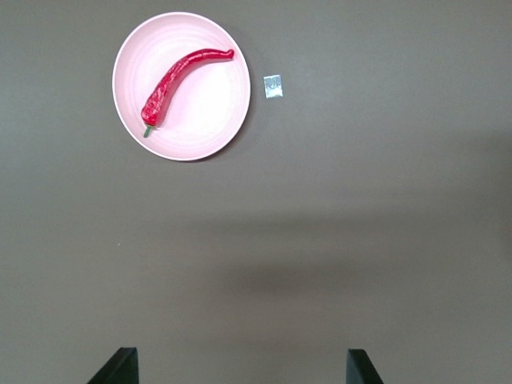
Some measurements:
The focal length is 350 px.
(1) Sweeping your eyes across from the left edge, would the chili at 155,108 be seen before or after the midpoint?
Solution: before
(2) To group a napkin with the chili at 155,108, which side of the photo, left or right, should it be placed on?
Solution: left
